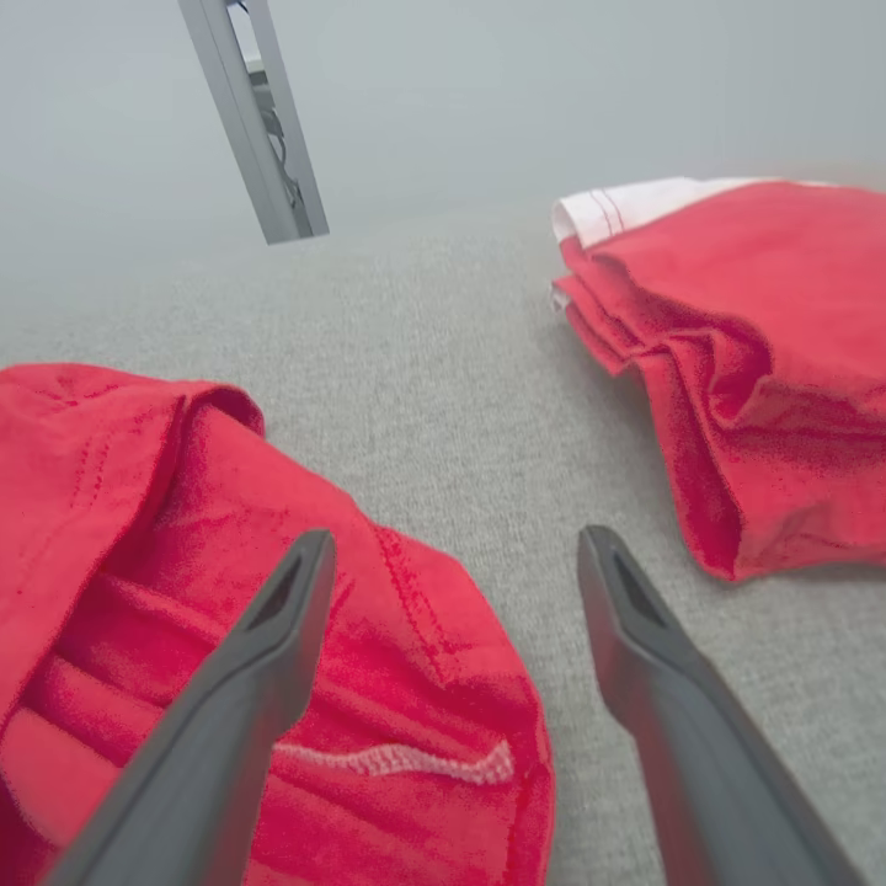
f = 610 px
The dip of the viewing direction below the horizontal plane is 43°.
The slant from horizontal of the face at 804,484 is 29°.
